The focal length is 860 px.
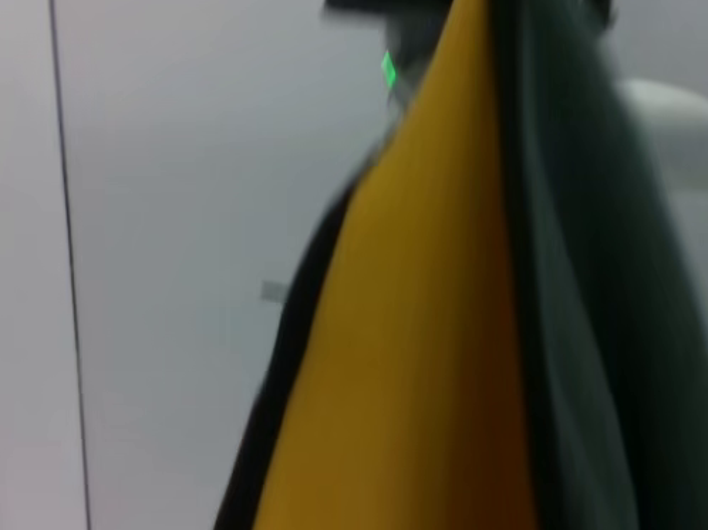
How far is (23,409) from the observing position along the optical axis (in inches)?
29.97

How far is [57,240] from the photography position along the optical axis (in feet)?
2.677

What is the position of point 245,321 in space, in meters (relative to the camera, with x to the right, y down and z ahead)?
(-0.105, 0.055, 0.837)

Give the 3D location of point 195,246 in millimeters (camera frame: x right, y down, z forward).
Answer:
(-151, -18, 832)

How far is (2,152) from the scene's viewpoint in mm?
749

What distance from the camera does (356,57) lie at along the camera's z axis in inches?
32.48

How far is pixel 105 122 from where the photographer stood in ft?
2.702

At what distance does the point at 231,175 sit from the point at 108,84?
13.9 cm

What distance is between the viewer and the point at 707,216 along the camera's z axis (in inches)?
35.25

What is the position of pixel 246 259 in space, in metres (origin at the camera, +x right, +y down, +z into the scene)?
(-0.103, -0.005, 0.833)

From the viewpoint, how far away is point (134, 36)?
2.691ft

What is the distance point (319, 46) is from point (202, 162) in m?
0.156

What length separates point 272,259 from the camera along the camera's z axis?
0.834m

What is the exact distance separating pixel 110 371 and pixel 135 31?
1.055ft

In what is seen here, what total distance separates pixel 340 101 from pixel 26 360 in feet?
1.207

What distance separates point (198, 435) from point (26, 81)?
1.189ft

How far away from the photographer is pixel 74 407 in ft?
2.726

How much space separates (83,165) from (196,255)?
0.134m
